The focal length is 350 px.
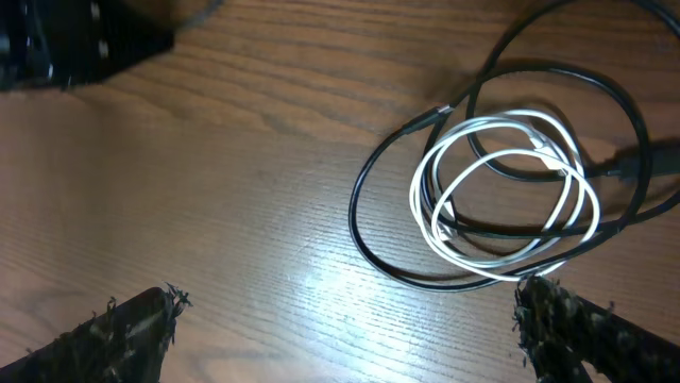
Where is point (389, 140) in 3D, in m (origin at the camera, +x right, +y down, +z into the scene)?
(0.034, -0.031, 0.220)

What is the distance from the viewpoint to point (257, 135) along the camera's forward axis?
25.8cm

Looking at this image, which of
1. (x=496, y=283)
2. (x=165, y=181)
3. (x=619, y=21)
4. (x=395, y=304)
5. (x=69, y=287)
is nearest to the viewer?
(x=619, y=21)

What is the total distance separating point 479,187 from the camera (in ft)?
0.731

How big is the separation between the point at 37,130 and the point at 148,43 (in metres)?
0.171

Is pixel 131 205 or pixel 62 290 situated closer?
pixel 131 205

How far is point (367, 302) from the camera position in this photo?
0.847 ft

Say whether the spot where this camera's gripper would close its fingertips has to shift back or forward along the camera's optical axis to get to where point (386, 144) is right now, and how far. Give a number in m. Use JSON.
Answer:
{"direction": "forward", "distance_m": 0.129}

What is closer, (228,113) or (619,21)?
(619,21)

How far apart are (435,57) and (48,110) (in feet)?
1.103

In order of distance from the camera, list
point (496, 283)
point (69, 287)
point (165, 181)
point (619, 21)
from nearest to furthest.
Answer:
point (619, 21), point (496, 283), point (165, 181), point (69, 287)

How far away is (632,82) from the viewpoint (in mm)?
192

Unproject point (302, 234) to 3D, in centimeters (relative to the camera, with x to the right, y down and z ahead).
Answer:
(-2.6, 3.4, 26.3)

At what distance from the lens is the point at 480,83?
0.210m

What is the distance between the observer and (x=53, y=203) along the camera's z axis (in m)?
0.327

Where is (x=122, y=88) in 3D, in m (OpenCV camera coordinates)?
(-0.177, -0.084, 0.283)

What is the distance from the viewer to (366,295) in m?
0.257

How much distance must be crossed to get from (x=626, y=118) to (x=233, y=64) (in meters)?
0.254

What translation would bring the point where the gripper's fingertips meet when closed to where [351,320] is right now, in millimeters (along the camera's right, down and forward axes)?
(11, 66, 170)

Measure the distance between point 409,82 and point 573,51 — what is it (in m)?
0.093

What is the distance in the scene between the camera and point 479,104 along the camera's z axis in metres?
0.214

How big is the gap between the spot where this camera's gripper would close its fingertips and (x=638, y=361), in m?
0.063

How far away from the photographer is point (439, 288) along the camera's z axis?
23.7 centimetres

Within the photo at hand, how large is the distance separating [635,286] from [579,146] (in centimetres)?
9.3

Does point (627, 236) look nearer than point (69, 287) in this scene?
Yes

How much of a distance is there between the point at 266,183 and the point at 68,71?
134mm

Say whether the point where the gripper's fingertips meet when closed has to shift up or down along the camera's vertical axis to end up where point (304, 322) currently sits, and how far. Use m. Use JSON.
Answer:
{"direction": "down", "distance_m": 0.072}
